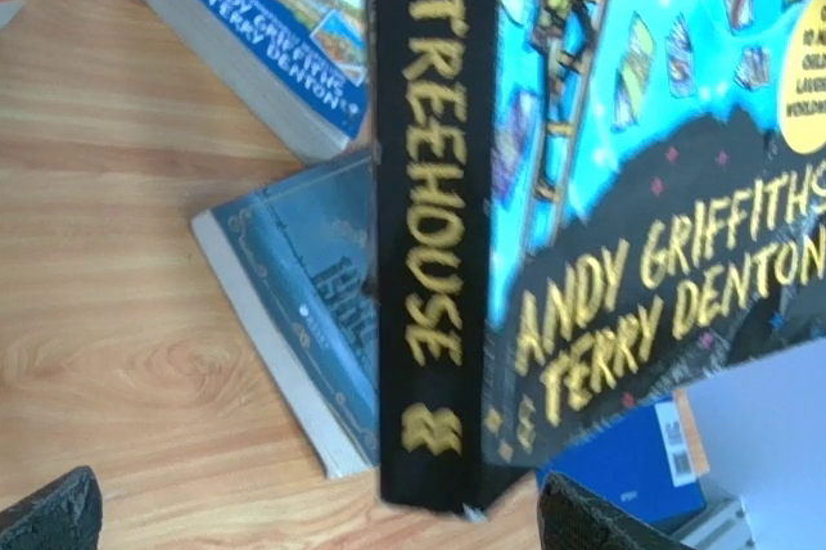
What direction, left or right, puts the gripper in line with the bright blue book at pixel (284, 239)?
Options: right | left
Answer:
left
Should the end effector go left or right so it's aligned with the dark book at pixel (621, 59)?
Options: left | right
Answer:
right
What's the remaining forward stroke to the bright blue book at pixel (284, 239)?
Options: 0.139 m | 0.243 m
Answer:
0.243 m
Along the approach direction, how far must the gripper still advance to reach the dark book at pixel (621, 59)?
Options: 0.071 m | 0.033 m
Answer:
0.033 m
